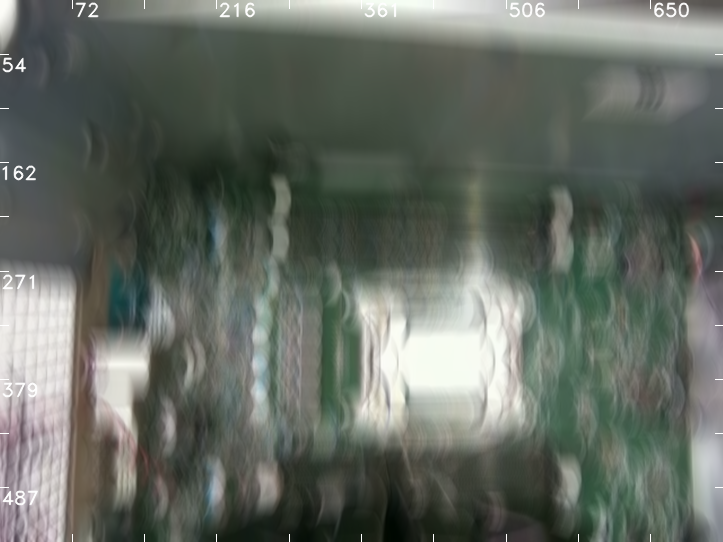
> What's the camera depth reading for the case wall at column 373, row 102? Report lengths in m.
The image puts the case wall at column 373, row 102 at a depth of 0.152 metres.
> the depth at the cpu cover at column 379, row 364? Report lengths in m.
The depth of the cpu cover at column 379, row 364 is 0.225 metres.
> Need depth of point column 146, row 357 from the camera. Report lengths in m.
Point column 146, row 357 appears at a camera distance of 0.190 metres.
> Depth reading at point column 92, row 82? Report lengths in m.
The image puts point column 92, row 82 at a depth of 0.127 metres.
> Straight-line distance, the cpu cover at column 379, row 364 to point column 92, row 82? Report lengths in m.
The distance from the cpu cover at column 379, row 364 to point column 92, row 82 is 0.164 metres.
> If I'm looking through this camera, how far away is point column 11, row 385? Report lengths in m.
Point column 11, row 385 has a depth from the camera of 0.146 metres.
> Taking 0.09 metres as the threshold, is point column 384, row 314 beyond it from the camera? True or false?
true
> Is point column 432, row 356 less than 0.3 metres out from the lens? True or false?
true
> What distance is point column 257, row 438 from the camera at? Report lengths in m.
Point column 257, row 438 lies at roughly 0.221 metres from the camera.
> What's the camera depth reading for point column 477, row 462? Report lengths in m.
The estimated depth of point column 477, row 462 from the camera is 0.229 metres.
